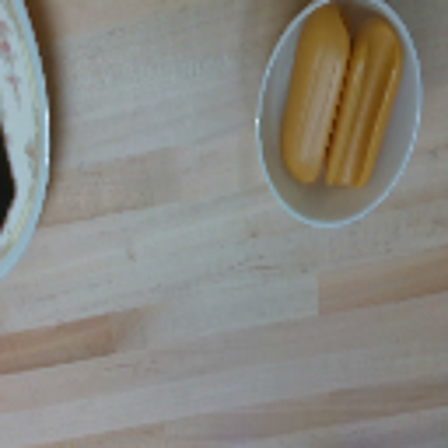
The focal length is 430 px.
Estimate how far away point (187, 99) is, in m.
0.331
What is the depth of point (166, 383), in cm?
43.1
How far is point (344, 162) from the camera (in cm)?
30.9
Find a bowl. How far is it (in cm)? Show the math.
Position in the image: (316, 204)
Endpoints: (257, 113), (418, 113)
Span in the image = 418 - 257 = 161 px
Real span ≈ 11.0 cm
Depth = focal length · real span / span in the image = 430 · 11.0 / 161 = 29.4 cm
